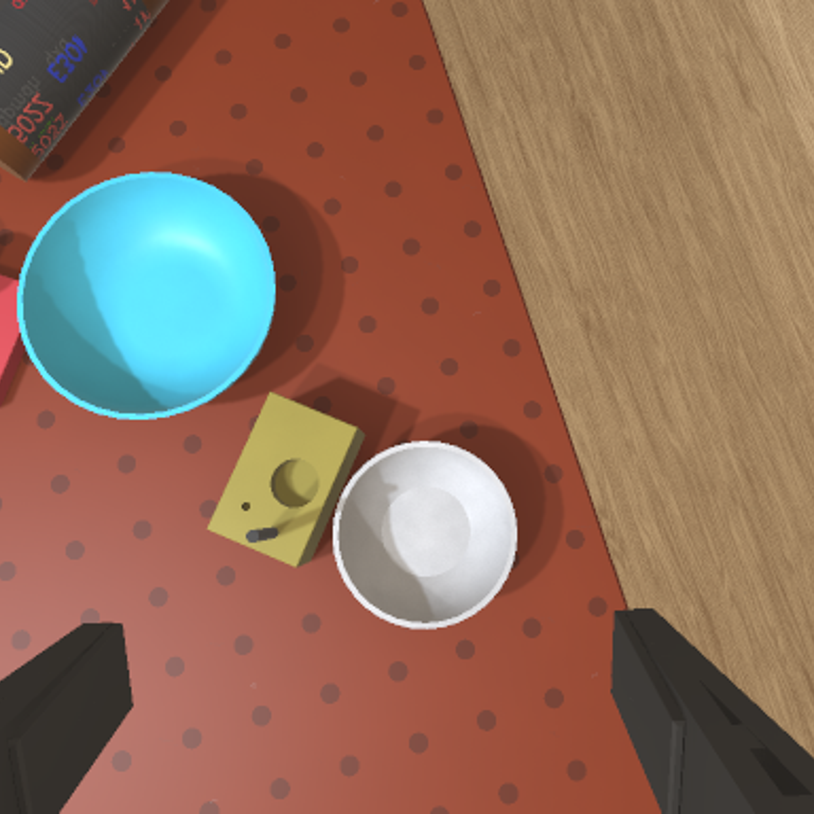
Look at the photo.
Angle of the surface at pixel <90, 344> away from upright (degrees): 55
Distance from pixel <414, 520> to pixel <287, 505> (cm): 7.1
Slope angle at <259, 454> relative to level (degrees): 0
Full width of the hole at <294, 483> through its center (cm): 2.5
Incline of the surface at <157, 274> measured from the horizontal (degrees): 0
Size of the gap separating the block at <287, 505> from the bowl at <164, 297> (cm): 1.8
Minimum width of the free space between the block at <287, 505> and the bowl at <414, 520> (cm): 0.6
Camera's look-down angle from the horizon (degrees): 81
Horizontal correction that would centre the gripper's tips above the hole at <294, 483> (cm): 7.3
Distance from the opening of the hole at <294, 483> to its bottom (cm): 1.0
